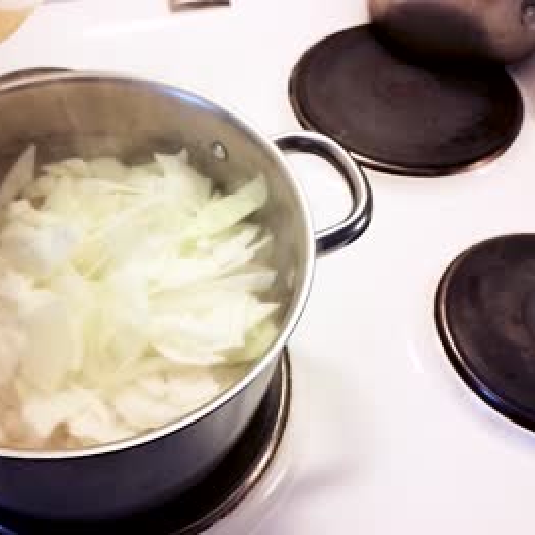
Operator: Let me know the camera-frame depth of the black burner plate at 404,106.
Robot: Around 33.1 in.
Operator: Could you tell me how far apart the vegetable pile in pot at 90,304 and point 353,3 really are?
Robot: Around 14.0 in.
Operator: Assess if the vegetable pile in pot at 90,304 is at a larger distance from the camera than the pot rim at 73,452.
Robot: Yes.
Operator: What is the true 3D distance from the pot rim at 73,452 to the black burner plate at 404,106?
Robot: Around 15.1 in.
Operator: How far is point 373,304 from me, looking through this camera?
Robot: Around 29.0 in.
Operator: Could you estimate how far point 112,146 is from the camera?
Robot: Around 30.1 in.
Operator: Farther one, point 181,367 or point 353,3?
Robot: Point 353,3.
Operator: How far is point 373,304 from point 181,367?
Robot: Around 5.1 in.
